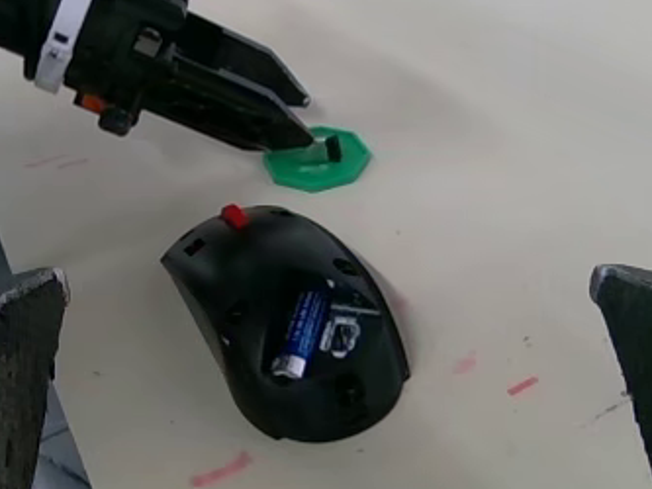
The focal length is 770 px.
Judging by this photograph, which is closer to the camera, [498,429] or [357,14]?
[498,429]

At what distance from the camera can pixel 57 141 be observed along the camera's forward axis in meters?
0.38

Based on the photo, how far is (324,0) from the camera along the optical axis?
1.587 feet

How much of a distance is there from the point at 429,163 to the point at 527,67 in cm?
10.0

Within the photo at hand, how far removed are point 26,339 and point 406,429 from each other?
0.17 m

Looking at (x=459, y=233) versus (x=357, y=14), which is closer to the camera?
(x=459, y=233)

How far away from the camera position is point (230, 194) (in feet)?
1.09

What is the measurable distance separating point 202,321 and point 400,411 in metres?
0.07

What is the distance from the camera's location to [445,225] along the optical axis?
31.0cm

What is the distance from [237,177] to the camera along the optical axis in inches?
13.46

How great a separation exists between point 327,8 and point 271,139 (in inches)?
6.90

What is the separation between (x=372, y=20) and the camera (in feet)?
1.50

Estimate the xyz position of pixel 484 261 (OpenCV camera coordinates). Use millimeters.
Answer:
(59, 6, 293)

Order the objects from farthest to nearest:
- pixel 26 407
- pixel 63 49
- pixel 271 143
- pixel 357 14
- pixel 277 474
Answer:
pixel 357 14, pixel 271 143, pixel 63 49, pixel 277 474, pixel 26 407

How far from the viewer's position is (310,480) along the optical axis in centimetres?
22.5

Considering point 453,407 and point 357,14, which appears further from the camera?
point 357,14

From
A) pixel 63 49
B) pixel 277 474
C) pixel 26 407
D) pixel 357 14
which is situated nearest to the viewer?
pixel 26 407

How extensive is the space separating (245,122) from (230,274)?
90 mm

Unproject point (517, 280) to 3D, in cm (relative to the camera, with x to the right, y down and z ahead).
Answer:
(6.9, 1.3, 28.4)

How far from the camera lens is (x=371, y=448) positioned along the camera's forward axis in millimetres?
232

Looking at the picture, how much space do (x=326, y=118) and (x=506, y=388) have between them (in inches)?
6.99

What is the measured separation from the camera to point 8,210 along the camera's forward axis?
0.33 m

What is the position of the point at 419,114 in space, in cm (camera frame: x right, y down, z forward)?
(4.4, -6.4, 37.5)
